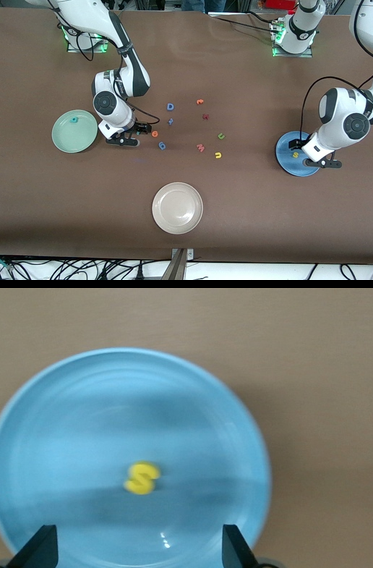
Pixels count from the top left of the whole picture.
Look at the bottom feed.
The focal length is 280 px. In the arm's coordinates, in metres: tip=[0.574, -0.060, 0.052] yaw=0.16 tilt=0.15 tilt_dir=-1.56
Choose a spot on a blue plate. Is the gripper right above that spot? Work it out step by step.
Blue plate: pixel (69, 436)
Where the gripper would land: (145, 493)
Error right in the image ≈ -0.055 m
Error up in the image ≈ 0.043 m
Image right, in the arm's axes = (cos(yaw), sin(yaw)) = (cos(0.16), sin(0.16)) = (0.987, 0.159)
Image up, in the arm's axes = (-sin(yaw), cos(yaw)) = (-0.159, 0.987)
Move = error right * image right + error up * image up = -0.055 * (0.987, 0.159) + 0.043 * (-0.159, 0.987) = (-0.061, 0.034) m
Target = tip + move = (0.574, -0.060) + (-0.061, 0.034) = (0.513, -0.026) m
Length of the move = sqrt((-0.061)^2 + 0.034^2) = 0.070 m
Lined up (within 0.02 m)? 0.070 >= 0.02, so no
